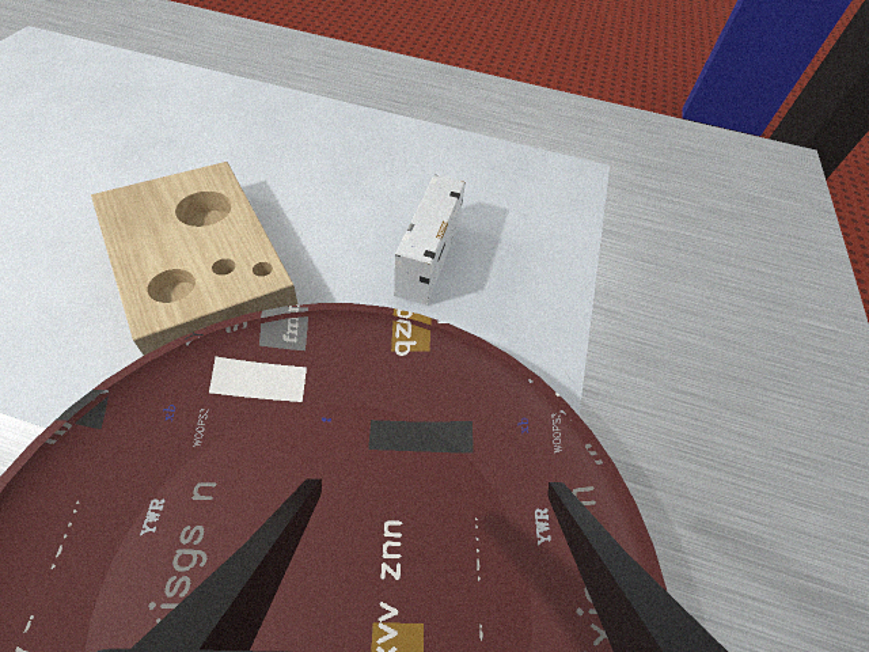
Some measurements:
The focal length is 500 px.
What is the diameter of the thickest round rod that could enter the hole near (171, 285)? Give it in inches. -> 0.9 inches.
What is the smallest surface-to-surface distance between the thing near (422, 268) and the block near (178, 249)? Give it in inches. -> 2.1 inches.
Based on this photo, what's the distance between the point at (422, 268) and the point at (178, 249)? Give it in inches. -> 5.0 inches.
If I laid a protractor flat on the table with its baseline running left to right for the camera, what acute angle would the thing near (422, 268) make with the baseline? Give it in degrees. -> 73°.
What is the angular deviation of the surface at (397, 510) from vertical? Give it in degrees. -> 90°.
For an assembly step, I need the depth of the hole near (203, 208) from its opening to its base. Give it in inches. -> 0.6 inches.
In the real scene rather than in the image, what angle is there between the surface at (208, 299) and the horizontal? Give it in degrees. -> 0°.
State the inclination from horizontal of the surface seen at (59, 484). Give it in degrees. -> 23°.
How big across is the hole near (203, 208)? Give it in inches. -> 1.2 inches.
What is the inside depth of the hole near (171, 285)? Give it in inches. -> 0.4 inches.
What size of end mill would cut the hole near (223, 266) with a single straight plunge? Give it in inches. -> 0.5 inches.
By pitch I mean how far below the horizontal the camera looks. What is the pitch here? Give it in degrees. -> 53°.
